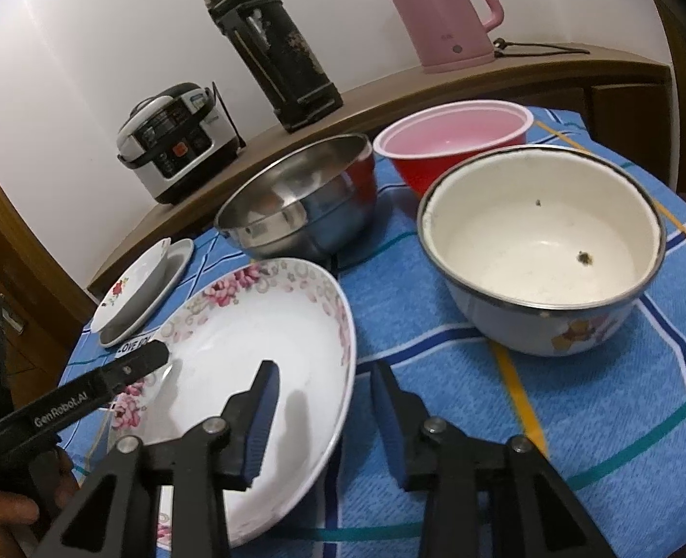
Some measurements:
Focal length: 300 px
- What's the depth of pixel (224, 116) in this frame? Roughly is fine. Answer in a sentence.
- I'd estimate 0.49 meters.
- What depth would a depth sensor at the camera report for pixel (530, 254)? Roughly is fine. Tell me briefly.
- Looks like 0.13 meters.
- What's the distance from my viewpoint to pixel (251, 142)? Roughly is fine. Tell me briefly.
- Roughly 0.63 meters.
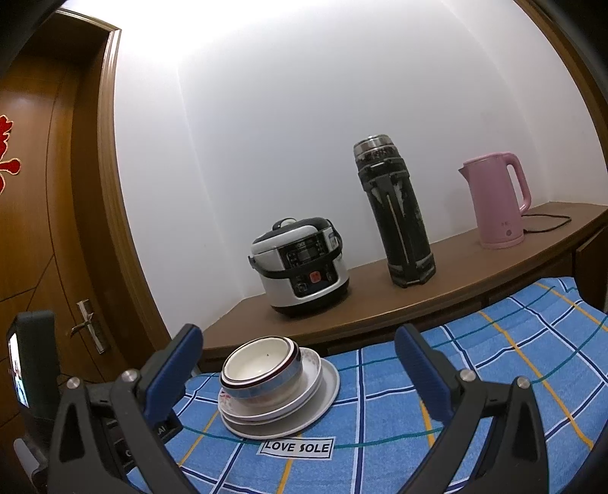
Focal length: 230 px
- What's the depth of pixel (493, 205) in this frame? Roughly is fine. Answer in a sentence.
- I'd estimate 0.40 meters.
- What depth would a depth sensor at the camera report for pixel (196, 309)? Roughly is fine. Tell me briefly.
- Looks like 0.64 meters.
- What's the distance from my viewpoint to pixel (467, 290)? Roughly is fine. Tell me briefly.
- Roughly 0.35 meters.
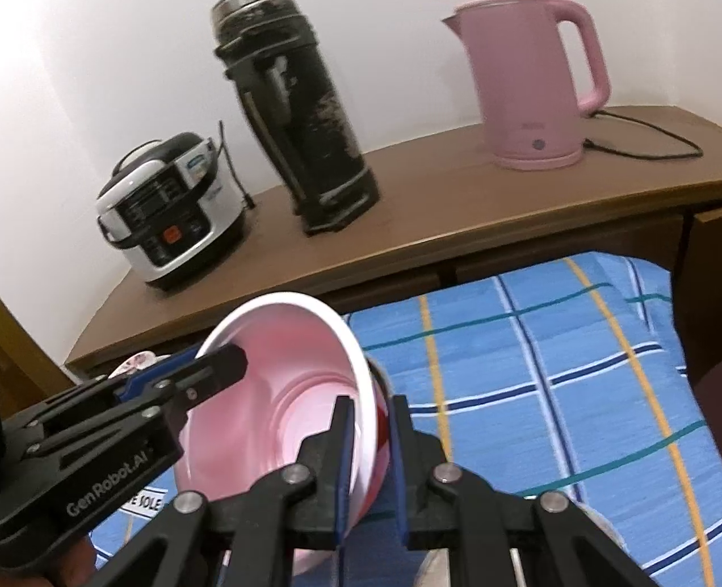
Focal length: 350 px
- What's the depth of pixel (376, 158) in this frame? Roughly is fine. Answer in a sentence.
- I'd estimate 0.62 meters.
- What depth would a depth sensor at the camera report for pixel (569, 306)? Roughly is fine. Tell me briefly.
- Looks like 0.27 meters.
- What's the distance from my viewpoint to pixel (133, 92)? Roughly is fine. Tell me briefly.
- Roughly 0.55 meters.
